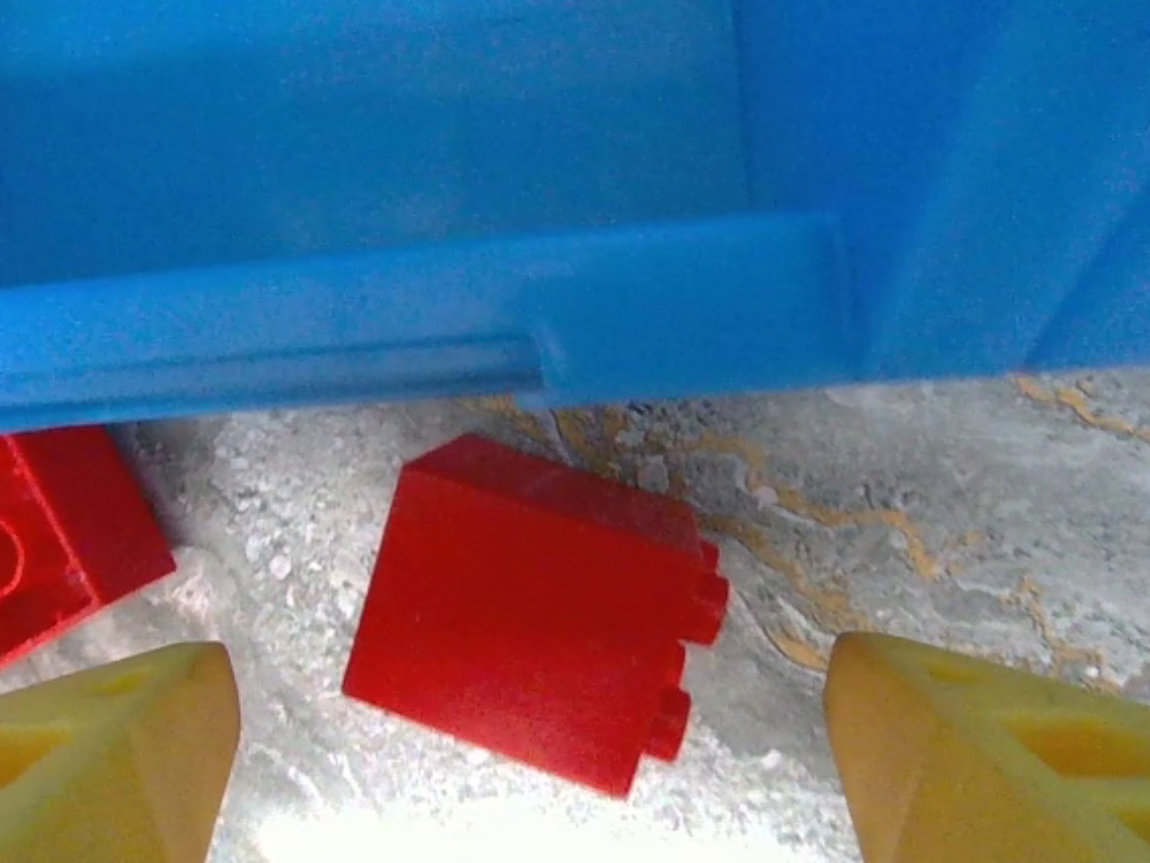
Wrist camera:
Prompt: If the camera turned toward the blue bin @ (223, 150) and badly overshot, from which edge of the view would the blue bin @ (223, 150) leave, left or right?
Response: Right.

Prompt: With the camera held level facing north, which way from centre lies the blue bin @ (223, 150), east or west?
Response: West.

